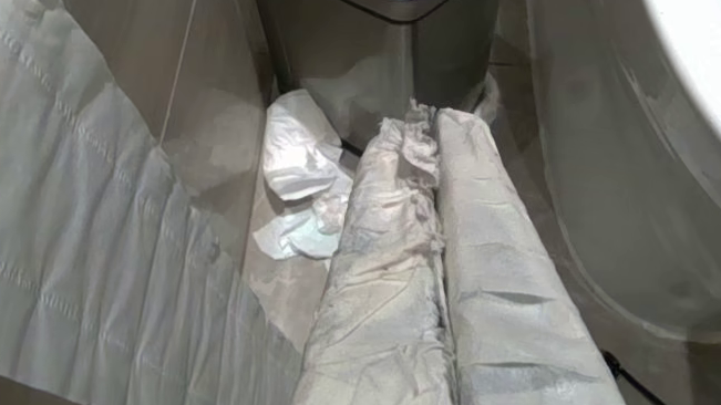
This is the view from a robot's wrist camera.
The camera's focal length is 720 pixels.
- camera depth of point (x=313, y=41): 68.9 cm.
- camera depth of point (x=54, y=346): 21.3 cm.
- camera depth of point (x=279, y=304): 76.8 cm.
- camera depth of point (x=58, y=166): 21.2 cm.
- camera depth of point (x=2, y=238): 18.6 cm.
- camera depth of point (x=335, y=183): 79.6 cm.
